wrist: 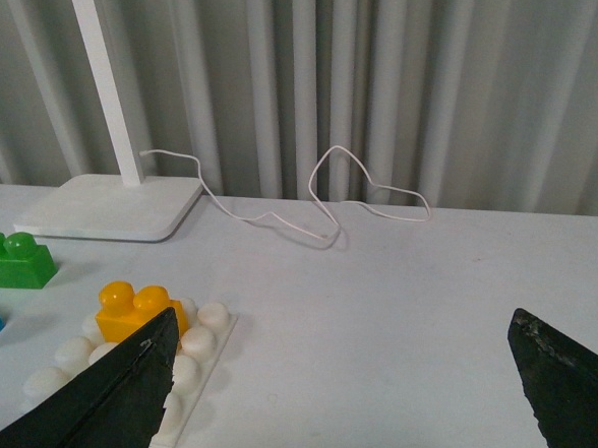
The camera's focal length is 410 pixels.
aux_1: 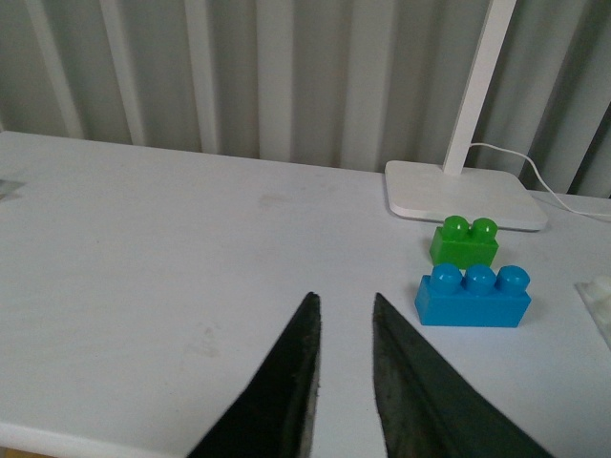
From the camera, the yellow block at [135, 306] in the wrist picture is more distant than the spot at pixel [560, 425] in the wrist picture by 226 millimeters.
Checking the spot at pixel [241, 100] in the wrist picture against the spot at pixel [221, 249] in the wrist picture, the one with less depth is the spot at pixel [221, 249] in the wrist picture.
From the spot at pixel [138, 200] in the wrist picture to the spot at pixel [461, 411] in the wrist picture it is 468 millimeters.
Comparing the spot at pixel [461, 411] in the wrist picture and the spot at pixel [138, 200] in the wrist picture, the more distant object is the spot at pixel [138, 200] in the wrist picture.
